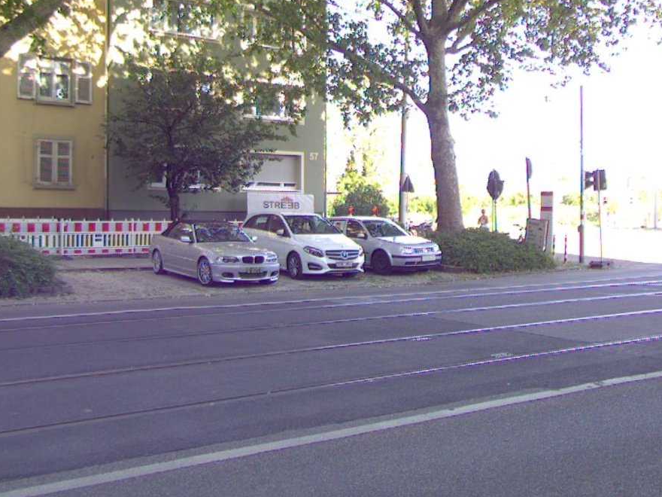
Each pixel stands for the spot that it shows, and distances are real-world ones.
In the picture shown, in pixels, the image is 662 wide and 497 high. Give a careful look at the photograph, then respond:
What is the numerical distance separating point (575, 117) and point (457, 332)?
17.7 meters

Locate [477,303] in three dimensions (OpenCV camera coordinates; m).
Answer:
(2.23, 0.80, 11.54)

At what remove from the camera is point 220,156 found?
25.1 meters

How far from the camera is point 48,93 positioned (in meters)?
26.3

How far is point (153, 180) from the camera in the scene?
28123mm

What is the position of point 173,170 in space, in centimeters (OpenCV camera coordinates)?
(-555, -262, 2567)

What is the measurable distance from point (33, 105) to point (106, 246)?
25.9 feet

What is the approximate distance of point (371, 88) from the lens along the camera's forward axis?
19766 mm

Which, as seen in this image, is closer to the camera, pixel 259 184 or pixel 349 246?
pixel 349 246

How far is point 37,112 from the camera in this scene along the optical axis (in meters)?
26.0

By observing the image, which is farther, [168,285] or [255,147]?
[255,147]

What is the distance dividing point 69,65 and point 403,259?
15244 mm

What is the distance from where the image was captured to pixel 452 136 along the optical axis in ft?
76.1

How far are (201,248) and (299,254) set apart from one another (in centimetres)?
267

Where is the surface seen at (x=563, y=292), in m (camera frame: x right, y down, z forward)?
(4.07, 0.73, 13.33)

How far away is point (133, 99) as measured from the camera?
24.2 m

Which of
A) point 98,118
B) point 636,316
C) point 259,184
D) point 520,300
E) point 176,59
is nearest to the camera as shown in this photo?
point 636,316

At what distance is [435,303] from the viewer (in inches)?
456

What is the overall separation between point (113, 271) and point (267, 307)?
7.58 metres

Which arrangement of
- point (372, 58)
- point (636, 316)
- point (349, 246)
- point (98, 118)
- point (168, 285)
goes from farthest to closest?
point (98, 118) > point (372, 58) > point (349, 246) > point (168, 285) > point (636, 316)

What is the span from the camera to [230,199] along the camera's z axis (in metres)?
30.2

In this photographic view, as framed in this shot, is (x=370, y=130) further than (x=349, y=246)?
Yes

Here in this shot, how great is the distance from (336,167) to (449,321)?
59.8 meters
